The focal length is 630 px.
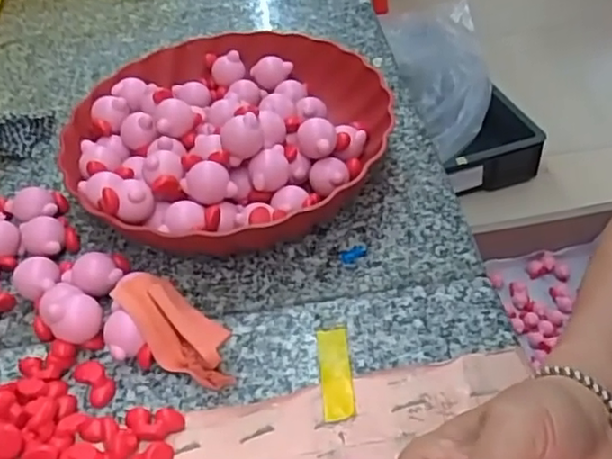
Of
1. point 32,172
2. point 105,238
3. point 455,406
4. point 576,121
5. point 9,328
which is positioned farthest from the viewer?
point 576,121

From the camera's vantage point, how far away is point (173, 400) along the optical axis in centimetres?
36.0

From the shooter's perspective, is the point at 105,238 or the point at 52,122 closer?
the point at 105,238

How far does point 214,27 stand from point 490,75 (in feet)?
3.970

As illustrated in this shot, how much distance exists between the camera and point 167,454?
1.062 ft

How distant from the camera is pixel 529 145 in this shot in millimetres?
1508

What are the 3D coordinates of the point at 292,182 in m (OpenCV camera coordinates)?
(-0.010, -0.034, 0.460)

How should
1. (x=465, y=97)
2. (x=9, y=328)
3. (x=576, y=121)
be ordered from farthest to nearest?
1. (x=576, y=121)
2. (x=465, y=97)
3. (x=9, y=328)

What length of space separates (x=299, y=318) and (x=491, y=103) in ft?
4.543

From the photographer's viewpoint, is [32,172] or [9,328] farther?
[32,172]

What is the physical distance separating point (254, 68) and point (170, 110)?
0.380 ft

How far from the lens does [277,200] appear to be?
1.444 ft

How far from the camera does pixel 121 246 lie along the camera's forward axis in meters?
0.464

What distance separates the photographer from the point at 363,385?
35.2cm

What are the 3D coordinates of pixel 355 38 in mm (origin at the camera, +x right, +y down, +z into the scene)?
(51, -196, 649)

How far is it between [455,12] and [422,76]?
0.337 metres

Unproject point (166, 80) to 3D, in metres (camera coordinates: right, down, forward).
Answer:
(-0.123, -0.132, 0.559)

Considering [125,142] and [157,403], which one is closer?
[157,403]

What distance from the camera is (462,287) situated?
39.8cm

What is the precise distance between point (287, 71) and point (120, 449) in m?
0.351

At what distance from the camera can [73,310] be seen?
367mm

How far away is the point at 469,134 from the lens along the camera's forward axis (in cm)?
151.3
